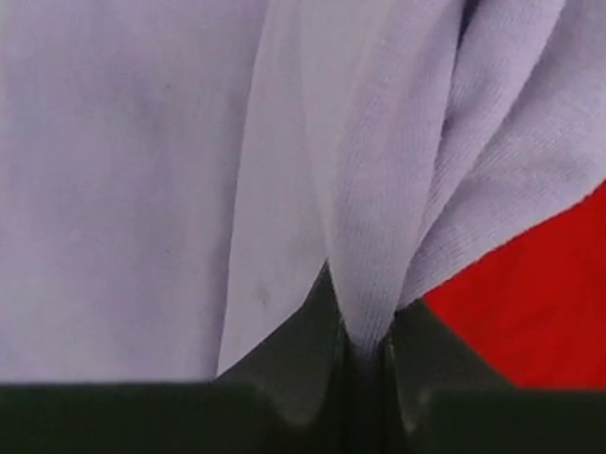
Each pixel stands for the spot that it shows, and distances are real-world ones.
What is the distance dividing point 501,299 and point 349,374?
0.25m

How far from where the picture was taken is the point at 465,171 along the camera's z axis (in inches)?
4.23

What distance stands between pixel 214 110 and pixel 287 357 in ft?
0.62

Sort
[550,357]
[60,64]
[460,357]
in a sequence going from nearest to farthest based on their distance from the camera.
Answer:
1. [460,357]
2. [60,64]
3. [550,357]

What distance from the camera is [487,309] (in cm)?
31.8

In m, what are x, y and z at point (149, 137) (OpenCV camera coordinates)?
(-0.060, -0.036, 0.270)

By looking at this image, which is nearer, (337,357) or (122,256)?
(337,357)

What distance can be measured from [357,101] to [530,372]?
27.4cm

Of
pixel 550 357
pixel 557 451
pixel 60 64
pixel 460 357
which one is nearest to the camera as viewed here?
pixel 557 451

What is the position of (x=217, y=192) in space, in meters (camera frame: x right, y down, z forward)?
(-0.033, -0.014, 0.269)

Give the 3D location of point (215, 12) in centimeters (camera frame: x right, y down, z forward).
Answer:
(-3.4, -8.3, 26.0)

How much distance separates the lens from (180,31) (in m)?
0.26

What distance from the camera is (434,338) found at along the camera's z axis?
3.68 inches

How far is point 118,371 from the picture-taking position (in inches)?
11.09

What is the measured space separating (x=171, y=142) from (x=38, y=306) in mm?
82

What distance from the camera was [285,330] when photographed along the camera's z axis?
100 millimetres

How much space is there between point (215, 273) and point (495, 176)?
6.96 inches

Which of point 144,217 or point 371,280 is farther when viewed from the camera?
point 144,217

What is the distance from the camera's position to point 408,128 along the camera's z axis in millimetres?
100

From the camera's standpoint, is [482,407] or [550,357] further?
[550,357]

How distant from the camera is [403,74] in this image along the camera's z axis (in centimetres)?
9.8

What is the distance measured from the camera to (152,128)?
0.27 metres
